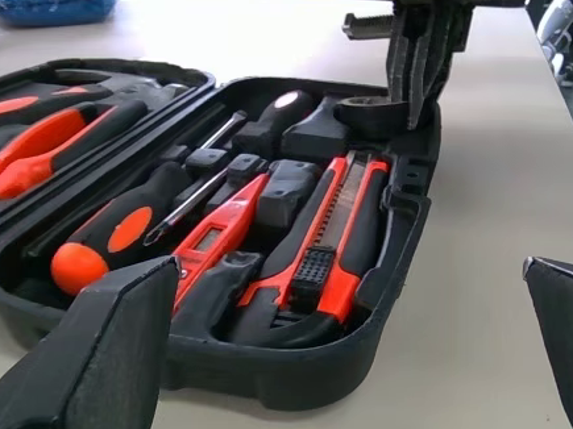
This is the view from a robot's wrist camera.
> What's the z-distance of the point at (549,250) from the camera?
8.9 inches
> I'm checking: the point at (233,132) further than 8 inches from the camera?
yes
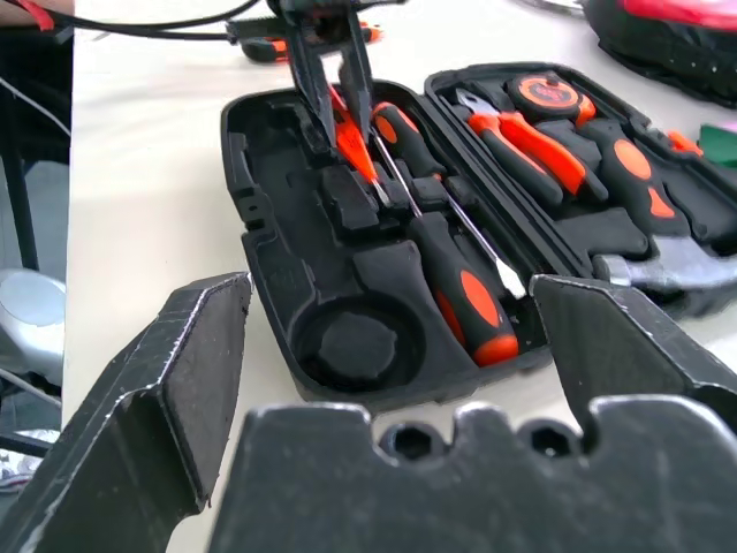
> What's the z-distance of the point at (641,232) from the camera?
9.9 inches
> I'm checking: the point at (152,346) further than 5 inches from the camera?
no
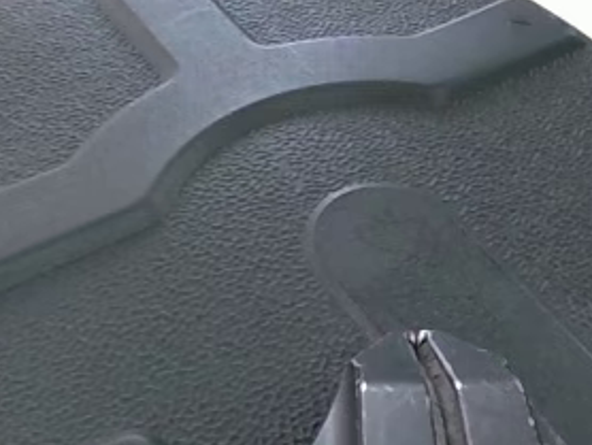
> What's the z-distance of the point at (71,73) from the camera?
6.6 inches
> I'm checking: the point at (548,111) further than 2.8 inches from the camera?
yes
